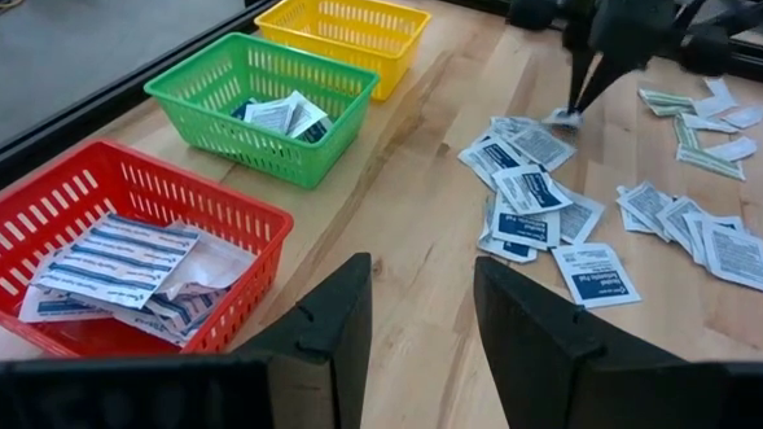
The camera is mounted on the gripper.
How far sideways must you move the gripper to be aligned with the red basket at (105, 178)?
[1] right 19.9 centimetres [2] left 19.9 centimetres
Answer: 2
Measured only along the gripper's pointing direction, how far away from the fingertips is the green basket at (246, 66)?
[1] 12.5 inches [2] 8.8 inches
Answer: 1
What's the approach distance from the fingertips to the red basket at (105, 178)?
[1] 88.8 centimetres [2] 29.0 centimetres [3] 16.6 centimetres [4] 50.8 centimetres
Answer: 3
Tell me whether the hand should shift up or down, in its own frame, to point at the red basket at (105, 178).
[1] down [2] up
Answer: 1
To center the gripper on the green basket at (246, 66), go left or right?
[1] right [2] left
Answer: 2
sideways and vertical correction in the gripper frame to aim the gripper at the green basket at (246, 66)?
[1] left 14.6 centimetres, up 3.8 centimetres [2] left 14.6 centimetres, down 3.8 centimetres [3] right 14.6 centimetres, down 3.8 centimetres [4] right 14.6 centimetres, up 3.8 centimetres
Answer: 1
